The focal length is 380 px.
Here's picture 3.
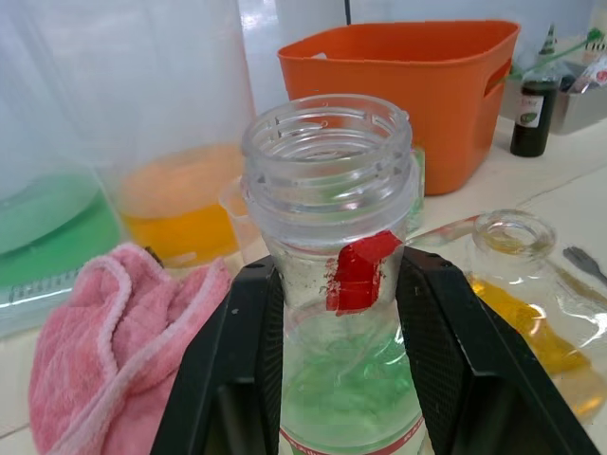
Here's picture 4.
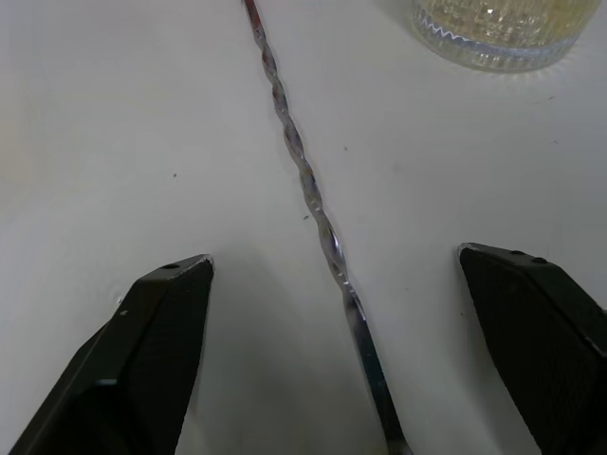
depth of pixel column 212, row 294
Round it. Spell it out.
Ten centimetres.
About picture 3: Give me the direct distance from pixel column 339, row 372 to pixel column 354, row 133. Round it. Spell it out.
Six centimetres.
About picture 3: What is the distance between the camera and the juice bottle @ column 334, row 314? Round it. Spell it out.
Nine centimetres.
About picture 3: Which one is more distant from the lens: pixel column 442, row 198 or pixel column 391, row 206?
Pixel column 442, row 198.
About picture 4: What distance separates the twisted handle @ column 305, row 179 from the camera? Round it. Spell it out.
Twelve centimetres.
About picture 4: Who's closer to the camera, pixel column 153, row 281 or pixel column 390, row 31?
Pixel column 153, row 281.
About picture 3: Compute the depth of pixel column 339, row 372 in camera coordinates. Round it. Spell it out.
Ten centimetres.
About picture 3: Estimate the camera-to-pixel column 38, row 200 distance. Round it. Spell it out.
Thirty centimetres.
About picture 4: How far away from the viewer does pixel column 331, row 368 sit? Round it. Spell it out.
Nine centimetres.
